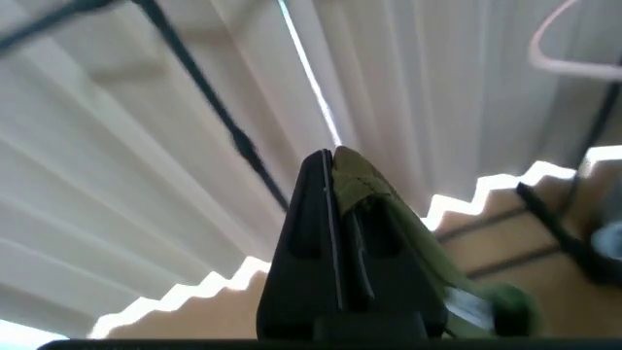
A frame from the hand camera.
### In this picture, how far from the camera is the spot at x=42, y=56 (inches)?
23in

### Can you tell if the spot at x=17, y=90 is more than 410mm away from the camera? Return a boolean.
true

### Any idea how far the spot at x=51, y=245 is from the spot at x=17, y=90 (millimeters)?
598mm

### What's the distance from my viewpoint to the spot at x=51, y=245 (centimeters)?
102cm

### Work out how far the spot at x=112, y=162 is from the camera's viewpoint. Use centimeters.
82cm

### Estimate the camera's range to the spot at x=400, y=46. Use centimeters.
68cm

